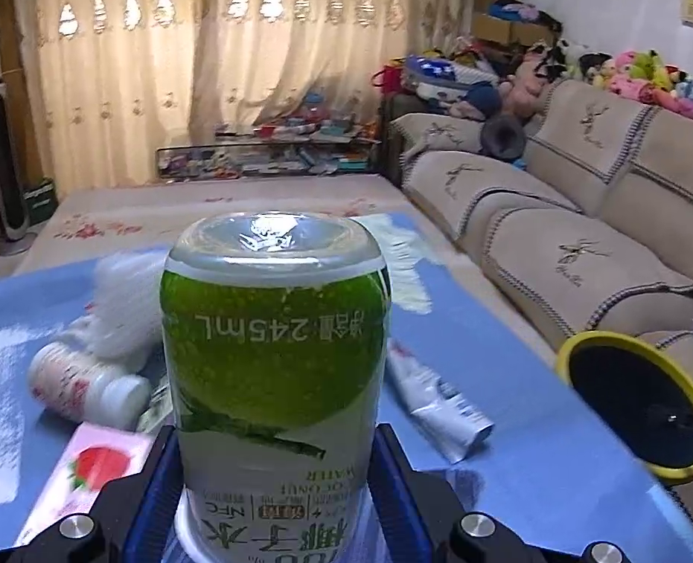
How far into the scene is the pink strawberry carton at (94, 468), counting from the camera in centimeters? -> 20.8 cm, roughly.
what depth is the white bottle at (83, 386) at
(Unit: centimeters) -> 25.1 cm.
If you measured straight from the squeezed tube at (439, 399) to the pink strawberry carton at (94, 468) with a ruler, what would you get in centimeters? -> Looks like 23.7 cm.
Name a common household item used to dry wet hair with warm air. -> A hair dryer
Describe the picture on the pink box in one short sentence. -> The pink box has a picture of a red strawberry with a green top.
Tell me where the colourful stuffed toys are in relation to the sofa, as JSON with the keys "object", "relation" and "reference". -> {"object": "stuffed toys", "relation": "on top of", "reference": "back of the sofa"}
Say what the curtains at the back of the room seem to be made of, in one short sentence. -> The curtains seem to be made of a thin, light fabric.
